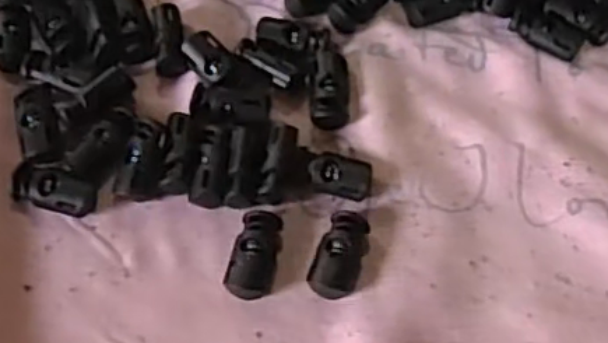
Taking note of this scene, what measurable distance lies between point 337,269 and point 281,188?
0.111ft

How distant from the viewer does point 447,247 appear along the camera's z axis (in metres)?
0.274

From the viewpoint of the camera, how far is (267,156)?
0.277 m

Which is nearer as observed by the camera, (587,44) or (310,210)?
(310,210)

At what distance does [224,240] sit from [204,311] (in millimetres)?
24

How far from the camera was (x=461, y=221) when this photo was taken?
10.98 inches

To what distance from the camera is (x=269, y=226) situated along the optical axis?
0.273 meters

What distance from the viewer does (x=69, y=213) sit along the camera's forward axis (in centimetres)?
27.2

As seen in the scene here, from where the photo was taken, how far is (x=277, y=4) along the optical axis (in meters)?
0.317

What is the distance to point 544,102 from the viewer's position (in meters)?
0.299

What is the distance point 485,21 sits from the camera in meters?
0.316

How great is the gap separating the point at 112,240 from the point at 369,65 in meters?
0.110

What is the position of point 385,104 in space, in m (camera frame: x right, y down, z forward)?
(0.029, -0.024, 0.292)

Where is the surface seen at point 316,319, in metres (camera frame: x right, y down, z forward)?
(0.004, 0.046, 0.264)

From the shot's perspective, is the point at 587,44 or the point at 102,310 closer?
the point at 102,310

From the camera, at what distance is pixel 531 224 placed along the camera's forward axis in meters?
0.279

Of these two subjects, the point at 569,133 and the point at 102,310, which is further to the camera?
the point at 569,133

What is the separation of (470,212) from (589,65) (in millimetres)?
79

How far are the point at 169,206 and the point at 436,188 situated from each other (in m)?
0.091

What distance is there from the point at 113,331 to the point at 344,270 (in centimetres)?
7.4

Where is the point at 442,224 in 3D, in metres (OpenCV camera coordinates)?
(0.046, 0.017, 0.277)
